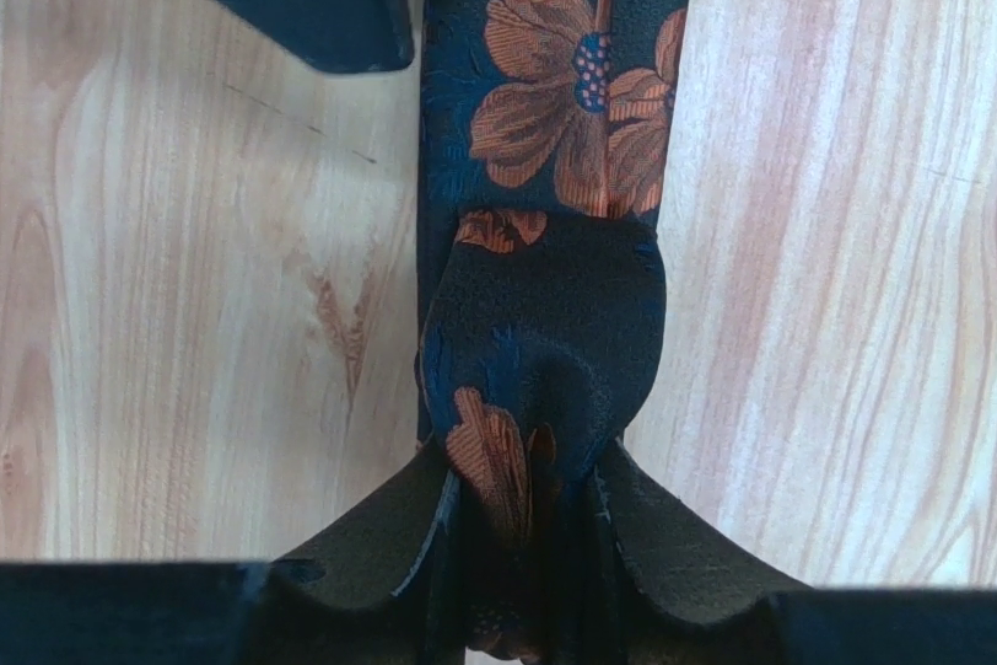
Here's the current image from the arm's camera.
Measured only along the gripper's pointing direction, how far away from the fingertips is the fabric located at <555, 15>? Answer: 0.048 metres forward.
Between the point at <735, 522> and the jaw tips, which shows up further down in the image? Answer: The point at <735, 522>.
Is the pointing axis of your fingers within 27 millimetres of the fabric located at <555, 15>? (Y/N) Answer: N
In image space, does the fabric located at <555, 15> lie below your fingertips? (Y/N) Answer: N.
